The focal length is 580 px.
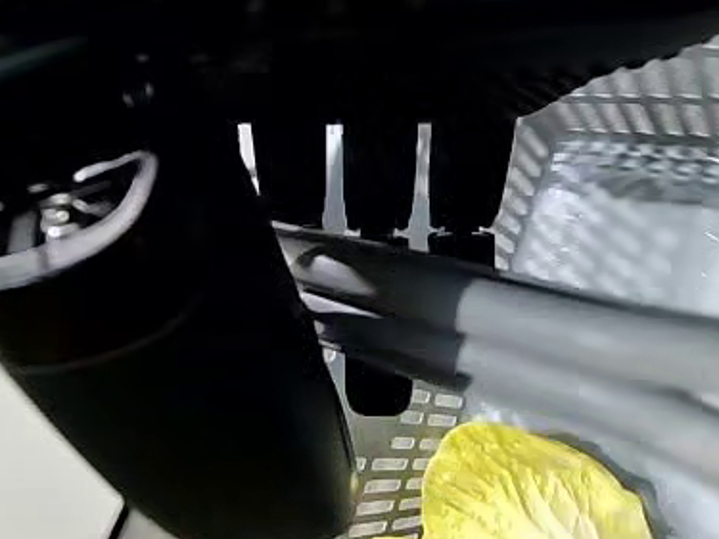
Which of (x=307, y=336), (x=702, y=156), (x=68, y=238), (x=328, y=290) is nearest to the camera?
(x=68, y=238)

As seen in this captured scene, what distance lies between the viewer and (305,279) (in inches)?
4.09

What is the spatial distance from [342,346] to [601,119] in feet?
0.962

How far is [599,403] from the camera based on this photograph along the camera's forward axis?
8.1 centimetres

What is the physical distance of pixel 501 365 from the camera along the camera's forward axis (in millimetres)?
88

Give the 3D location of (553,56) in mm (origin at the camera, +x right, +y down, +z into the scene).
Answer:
(20, -22, 64)

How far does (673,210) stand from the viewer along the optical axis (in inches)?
12.96

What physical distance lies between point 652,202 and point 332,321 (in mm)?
291

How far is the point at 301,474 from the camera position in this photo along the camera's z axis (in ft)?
0.251

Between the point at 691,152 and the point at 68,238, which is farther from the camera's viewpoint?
the point at 691,152

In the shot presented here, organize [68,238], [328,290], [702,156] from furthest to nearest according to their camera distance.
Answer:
[702,156] > [328,290] > [68,238]

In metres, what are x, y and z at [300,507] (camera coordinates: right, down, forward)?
(-0.009, 0.034, 0.080)

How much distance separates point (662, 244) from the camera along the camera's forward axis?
328mm

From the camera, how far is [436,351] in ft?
0.304

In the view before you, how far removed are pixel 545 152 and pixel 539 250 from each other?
61 millimetres

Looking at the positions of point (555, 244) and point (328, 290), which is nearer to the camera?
point (328, 290)

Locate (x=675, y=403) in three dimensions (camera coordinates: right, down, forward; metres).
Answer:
(0.041, 0.018, 0.076)

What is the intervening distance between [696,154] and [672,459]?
299mm

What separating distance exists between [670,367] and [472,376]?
0.027m

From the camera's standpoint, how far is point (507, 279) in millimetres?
90

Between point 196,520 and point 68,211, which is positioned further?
point 196,520

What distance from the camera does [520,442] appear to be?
0.303 m

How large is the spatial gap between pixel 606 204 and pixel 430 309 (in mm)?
293
